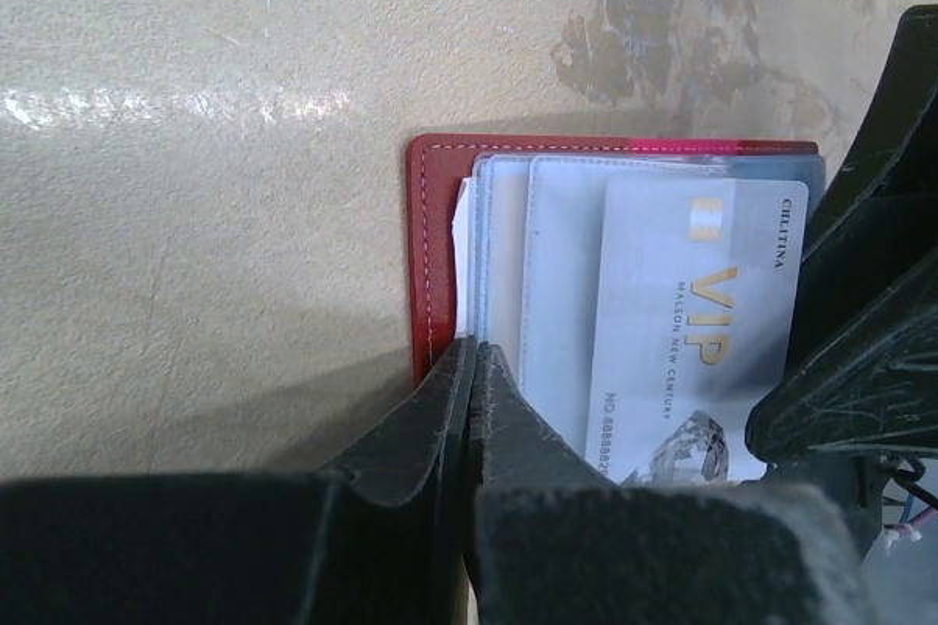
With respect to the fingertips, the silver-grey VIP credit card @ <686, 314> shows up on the right side of the frame.
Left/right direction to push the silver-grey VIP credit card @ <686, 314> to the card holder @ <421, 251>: left.
